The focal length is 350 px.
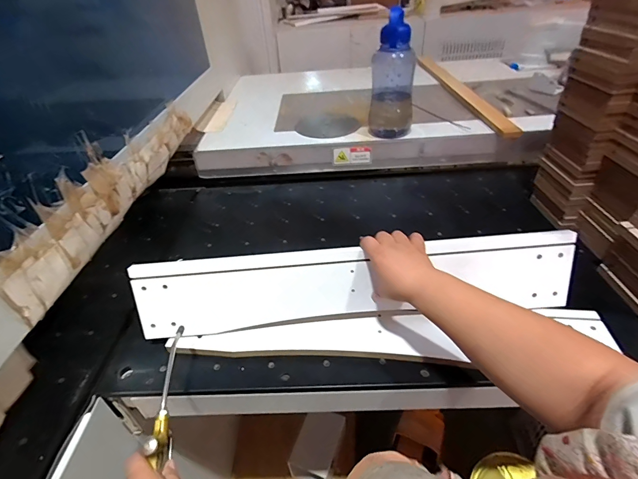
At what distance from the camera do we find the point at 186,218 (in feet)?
2.782

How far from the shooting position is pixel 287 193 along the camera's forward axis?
910mm

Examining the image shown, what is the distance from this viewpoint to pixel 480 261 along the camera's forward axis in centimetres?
53.5

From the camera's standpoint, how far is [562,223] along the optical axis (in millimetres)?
726

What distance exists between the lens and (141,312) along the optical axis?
533 mm

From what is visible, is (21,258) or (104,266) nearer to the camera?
(21,258)

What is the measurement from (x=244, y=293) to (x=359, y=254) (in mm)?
187

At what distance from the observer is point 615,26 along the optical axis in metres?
0.526

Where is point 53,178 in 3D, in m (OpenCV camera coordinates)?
(-0.334, -0.076, 0.436)

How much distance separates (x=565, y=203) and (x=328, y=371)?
56.8 cm

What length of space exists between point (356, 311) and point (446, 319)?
0.544ft

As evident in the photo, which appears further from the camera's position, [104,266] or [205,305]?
[104,266]

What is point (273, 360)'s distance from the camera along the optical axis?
1.731 feet

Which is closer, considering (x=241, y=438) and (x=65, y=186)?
(x=65, y=186)

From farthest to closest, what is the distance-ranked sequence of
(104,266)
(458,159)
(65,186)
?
(458,159), (104,266), (65,186)

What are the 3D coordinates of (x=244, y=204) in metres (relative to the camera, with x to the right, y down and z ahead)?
(-0.187, -0.088, 0.877)

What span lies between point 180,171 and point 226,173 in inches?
17.11

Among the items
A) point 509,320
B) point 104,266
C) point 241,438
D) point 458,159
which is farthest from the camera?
point 241,438

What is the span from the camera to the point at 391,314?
1.843 feet

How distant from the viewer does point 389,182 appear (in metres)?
0.911

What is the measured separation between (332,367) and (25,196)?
0.446 metres

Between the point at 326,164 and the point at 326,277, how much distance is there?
0.450m

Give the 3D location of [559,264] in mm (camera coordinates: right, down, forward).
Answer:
(363, 38, 532)
